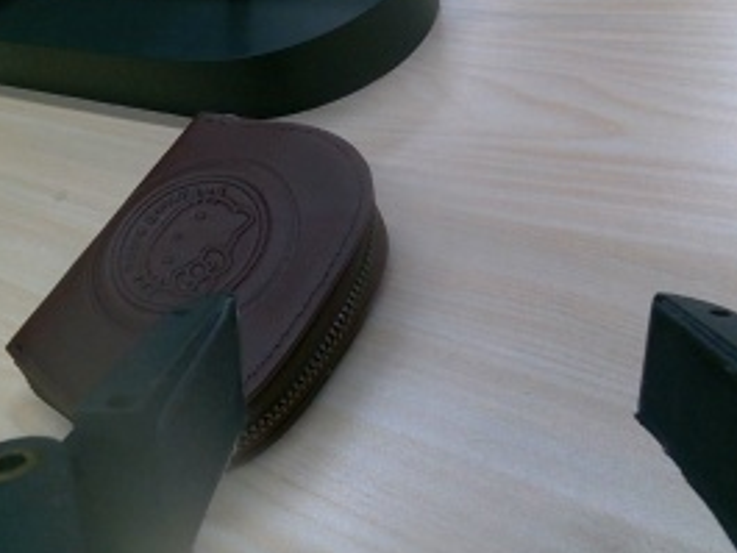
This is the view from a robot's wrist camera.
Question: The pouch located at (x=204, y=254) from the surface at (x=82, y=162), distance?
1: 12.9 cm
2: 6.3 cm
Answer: 1

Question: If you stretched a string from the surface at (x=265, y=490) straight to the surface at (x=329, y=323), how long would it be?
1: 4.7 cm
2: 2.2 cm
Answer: 1

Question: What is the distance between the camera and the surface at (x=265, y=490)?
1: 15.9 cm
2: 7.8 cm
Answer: 1

